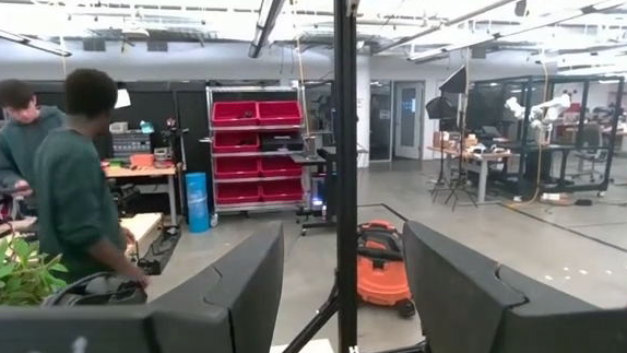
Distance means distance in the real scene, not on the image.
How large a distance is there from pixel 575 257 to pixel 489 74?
3.22 m

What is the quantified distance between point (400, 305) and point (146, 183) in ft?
12.66

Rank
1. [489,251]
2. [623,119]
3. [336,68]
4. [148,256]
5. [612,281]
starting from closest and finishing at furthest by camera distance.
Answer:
[336,68] → [148,256] → [612,281] → [489,251] → [623,119]

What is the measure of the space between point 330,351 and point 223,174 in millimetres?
4768

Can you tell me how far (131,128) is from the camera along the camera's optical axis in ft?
17.53

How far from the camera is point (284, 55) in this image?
5.93 m

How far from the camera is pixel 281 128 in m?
5.63

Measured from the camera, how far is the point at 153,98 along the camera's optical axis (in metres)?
5.28

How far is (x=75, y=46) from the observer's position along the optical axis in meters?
5.74

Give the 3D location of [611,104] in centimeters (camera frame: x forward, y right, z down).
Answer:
(521.2, 442.4, -107.1)

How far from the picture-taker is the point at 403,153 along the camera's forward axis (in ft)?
20.85

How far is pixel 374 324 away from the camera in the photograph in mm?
2700

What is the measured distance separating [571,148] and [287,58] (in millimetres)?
4702

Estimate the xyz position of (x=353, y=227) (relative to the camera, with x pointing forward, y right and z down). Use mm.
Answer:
(780, 88, 113)

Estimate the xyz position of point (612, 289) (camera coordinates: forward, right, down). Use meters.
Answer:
(3.177, 2.716, 1.024)

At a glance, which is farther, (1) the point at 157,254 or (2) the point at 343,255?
(1) the point at 157,254

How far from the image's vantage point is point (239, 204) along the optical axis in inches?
220.06

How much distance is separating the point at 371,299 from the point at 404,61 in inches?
182.25

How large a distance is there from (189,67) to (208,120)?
125.9 cm

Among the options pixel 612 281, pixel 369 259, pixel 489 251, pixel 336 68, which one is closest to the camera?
pixel 336 68

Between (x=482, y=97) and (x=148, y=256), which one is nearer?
(x=148, y=256)

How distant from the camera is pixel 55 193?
1.35 meters
